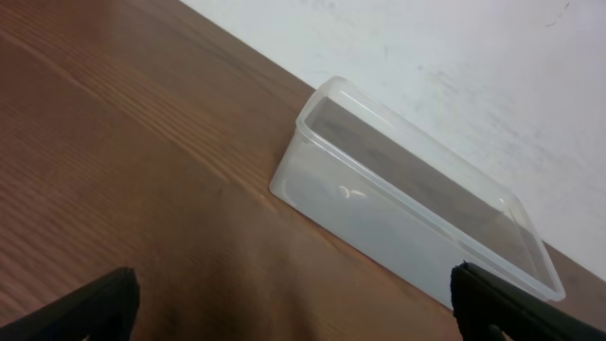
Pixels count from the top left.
Operator: How long is the container at x=369, y=176, measured along its longest visible side?
Robot: About 0.296 meters, I think.
Operator: What depth would a depth sensor at the camera report for the container at x=369, y=176?
Robot: Looks like 0.278 meters.
